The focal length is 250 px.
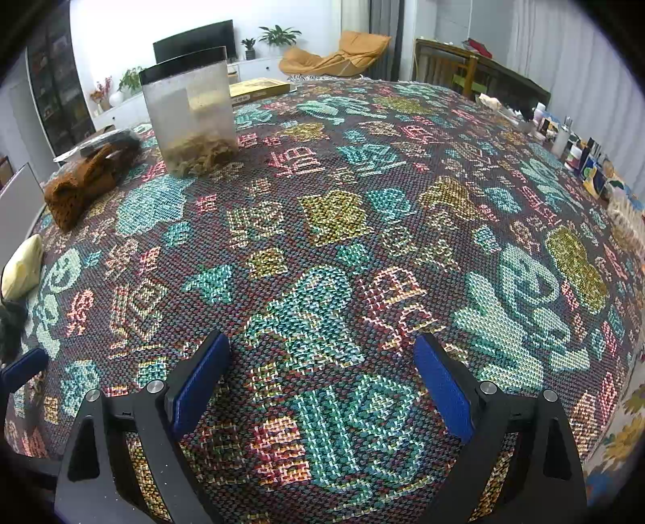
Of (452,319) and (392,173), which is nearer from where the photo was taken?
(452,319)

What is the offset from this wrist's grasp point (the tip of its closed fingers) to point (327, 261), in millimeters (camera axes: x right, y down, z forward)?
(4, -40, 13)

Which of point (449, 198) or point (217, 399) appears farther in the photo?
point (449, 198)

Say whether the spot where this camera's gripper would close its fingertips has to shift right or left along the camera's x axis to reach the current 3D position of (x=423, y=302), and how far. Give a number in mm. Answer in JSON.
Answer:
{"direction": "right", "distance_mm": 55}

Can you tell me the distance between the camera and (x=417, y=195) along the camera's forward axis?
0.584 ft

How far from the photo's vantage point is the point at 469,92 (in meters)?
1.28

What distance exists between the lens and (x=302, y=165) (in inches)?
8.01

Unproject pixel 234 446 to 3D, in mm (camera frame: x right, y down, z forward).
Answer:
(-37, 78, 83)

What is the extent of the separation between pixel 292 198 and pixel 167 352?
131 mm

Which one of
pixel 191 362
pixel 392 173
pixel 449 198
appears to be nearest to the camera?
pixel 191 362

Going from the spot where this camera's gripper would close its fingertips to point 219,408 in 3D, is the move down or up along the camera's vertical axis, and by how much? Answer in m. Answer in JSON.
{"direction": "down", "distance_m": 0.028}

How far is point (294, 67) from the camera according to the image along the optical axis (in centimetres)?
143.3

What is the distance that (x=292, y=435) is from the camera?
3.44 inches

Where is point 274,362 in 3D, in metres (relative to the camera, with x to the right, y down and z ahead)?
(-0.021, 0.044, 0.108)

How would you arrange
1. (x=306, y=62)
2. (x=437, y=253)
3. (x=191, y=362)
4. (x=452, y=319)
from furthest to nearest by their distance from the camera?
(x=306, y=62)
(x=437, y=253)
(x=452, y=319)
(x=191, y=362)

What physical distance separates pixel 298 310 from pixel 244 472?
84 mm

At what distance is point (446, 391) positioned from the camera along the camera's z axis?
0.07 meters

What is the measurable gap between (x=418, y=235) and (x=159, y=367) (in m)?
0.17

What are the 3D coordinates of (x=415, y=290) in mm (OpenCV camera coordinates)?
(53, 13, 129)

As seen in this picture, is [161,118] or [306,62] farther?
[306,62]

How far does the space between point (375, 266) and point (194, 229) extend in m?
0.13

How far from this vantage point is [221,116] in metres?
0.18

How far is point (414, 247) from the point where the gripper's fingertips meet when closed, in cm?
7.8

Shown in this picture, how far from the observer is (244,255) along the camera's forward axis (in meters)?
0.15

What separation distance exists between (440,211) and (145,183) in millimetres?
281

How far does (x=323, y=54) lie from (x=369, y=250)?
9.607 ft

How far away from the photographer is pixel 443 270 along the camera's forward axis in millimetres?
136
